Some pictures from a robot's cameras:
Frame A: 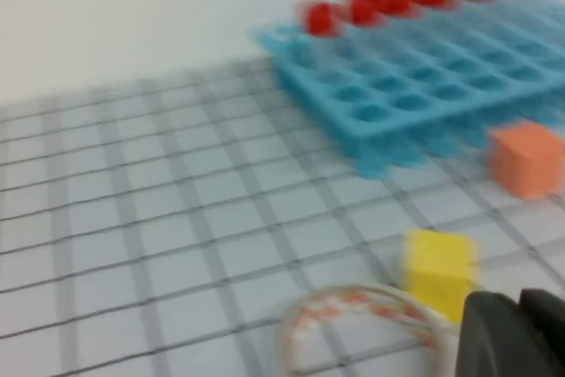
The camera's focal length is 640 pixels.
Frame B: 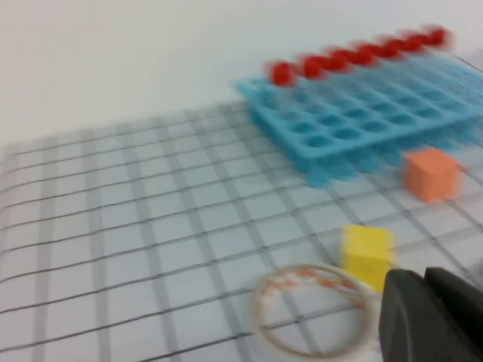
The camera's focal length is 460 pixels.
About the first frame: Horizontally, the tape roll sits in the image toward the right.
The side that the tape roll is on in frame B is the right.
